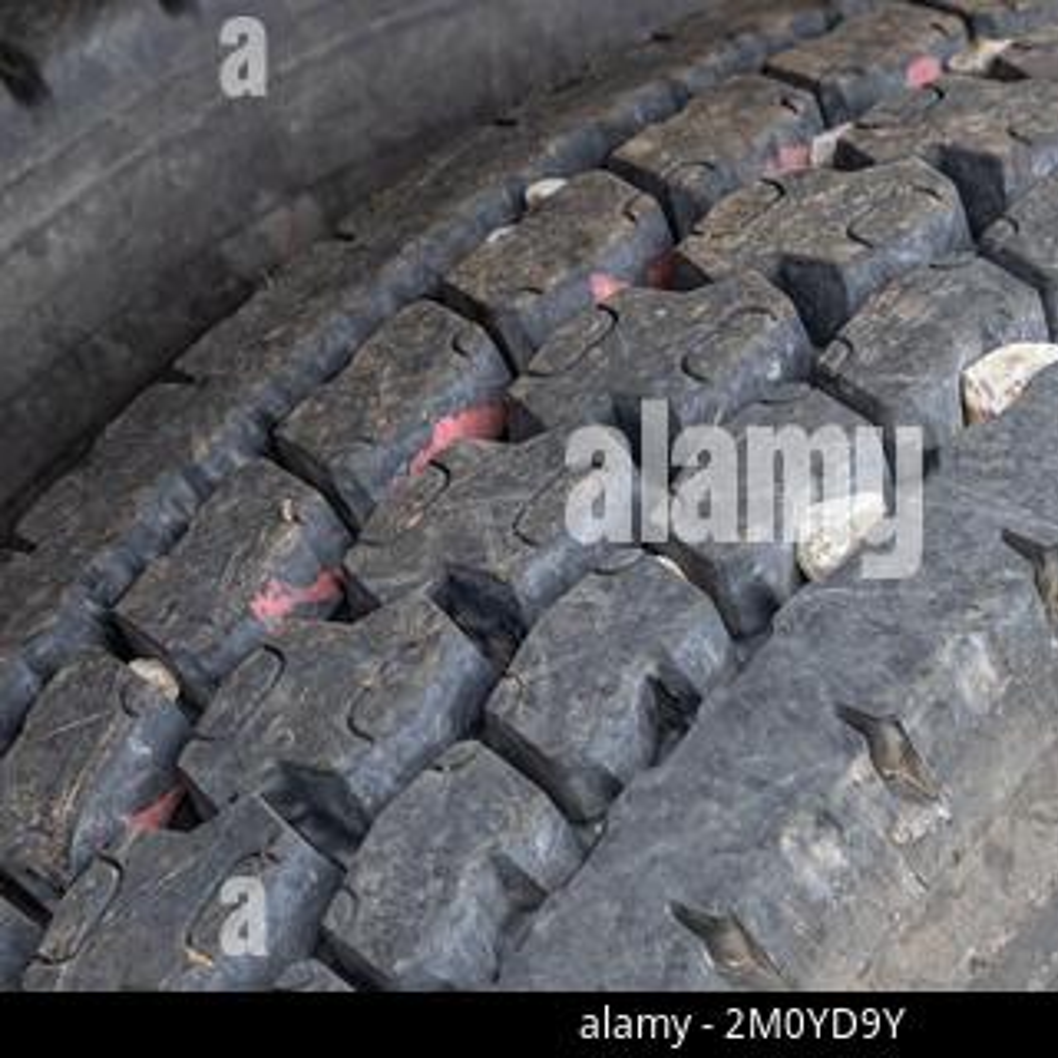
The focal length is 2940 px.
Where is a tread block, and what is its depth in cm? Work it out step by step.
Pixel: (190, 910)
Endpoints: (31, 967), (332, 867)
Size in pixels = √((332 − 31)² + (967 − 867)²) = 317 px
True size ≈ 5.5 cm
Distance = focal length × true size / size in pixels = 2940 × 5.5 / 317 = 51.0 cm
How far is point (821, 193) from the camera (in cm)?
59.5
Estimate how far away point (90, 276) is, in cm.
65.3
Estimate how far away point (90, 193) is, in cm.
64.9
